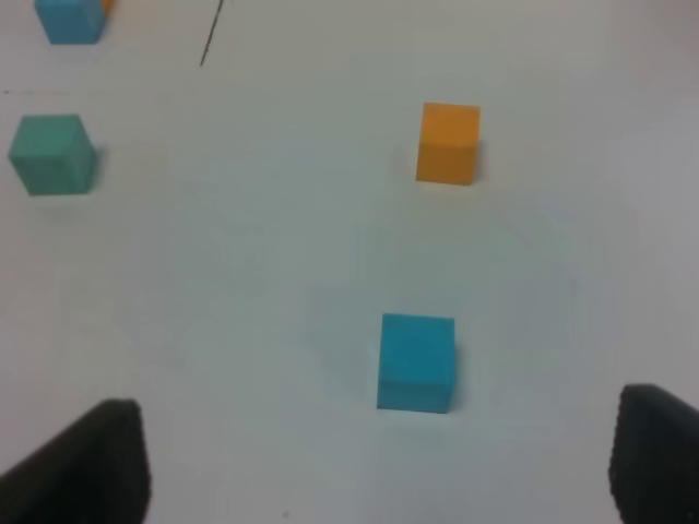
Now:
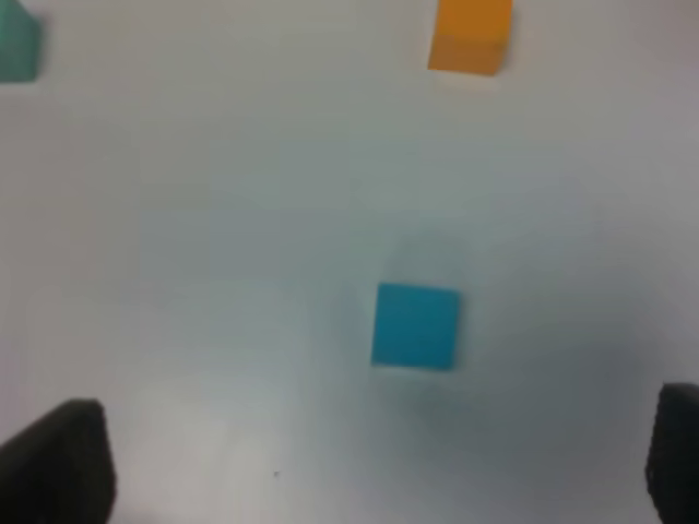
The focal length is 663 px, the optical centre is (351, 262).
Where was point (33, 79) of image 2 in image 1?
[86, 191]
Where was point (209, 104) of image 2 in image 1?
[233, 207]
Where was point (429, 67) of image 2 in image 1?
[416, 179]
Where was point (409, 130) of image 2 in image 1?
[403, 223]
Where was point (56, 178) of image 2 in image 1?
[96, 261]
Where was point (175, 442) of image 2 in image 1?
[185, 480]
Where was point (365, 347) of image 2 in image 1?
[371, 391]
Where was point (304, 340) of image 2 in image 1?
[313, 385]
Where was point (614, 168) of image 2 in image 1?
[581, 248]
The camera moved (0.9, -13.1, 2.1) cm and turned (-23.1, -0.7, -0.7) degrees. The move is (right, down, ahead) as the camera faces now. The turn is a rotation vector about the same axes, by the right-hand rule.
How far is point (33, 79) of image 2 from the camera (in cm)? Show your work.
Same point in image 1: (86, 191)
Lens distortion: small
Without the rotation = (86, 191) rotated by (23.1, 0.7, 0.7) degrees = (62, -111)
Disparity in y = -111 - 79 = -190 px
Pixels from centre = -111 - 262 = -373 px
Depth = (focal length * move down - pixels from centre * move ahead) / disparity = (663 * (-13.1) - (-373) * 2.1) / (-190) = (-8685.3 - (-783.3)) / (-190) = -7902 / (-190) = 41.6 cm
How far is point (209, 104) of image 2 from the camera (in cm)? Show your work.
Same point in image 1: (233, 207)
Lens distortion: small
Without the rotation = (233, 207) rotated by (23.1, 0.7, 0.7) degrees = (230, -89)
Disparity in y = -89 - 104 = -193 px
Pixels from centre = -89 - 262 = -351 px
Depth = (focal length * move down - pixels from centre * move ahead) / disparity = (663 * (-13.1) - (-351) * 2.1) / (-193) = (-8685.3 - (-737.1)) / (-193) = -7948.2 / (-193) = 41.2 cm
